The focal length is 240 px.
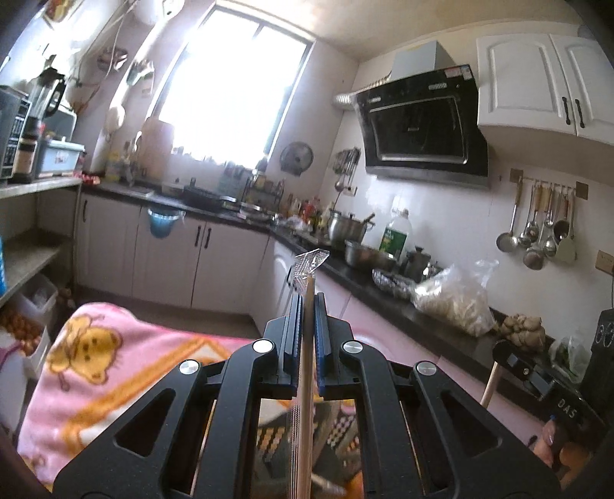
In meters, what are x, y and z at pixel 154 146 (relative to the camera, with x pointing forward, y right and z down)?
(1.395, -1.146, -0.737)

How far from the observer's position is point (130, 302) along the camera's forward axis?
114.2cm

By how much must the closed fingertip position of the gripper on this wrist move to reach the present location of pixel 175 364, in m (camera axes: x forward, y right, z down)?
(0.241, -0.260, 0.202)

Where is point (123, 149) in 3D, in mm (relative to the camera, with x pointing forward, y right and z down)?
(1084, -1170, -611)

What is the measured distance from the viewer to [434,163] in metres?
1.059

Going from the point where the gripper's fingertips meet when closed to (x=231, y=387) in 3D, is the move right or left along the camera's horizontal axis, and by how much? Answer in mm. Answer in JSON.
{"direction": "left", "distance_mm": 22}

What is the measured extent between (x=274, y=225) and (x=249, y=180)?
54.8 cm

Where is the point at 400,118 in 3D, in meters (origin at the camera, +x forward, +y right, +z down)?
(1.124, 0.525, -0.711)

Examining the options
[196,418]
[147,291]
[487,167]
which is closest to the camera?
[196,418]

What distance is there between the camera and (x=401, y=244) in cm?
114.4

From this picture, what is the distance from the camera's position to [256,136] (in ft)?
6.133

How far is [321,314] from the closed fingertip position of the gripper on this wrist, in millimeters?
34

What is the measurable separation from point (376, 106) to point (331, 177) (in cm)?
86.3

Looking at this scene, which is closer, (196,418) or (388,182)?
(196,418)

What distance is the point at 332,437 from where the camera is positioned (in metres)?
0.245

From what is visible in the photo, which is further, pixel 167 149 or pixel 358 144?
pixel 358 144

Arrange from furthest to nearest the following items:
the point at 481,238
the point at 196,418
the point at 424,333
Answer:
the point at 481,238, the point at 424,333, the point at 196,418

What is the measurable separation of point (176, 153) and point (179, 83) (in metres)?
0.655

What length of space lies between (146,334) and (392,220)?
1.200 m

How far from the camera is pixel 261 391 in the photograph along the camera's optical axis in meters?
0.067

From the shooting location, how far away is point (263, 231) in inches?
57.32

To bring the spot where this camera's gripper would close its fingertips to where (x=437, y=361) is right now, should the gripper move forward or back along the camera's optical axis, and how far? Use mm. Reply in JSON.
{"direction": "forward", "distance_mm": 340}

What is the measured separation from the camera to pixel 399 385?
6.2 cm

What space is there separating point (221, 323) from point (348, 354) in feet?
4.905

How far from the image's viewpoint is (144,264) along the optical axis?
1.150 m

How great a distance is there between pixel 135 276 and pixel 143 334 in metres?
0.998

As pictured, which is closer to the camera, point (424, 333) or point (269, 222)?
point (424, 333)
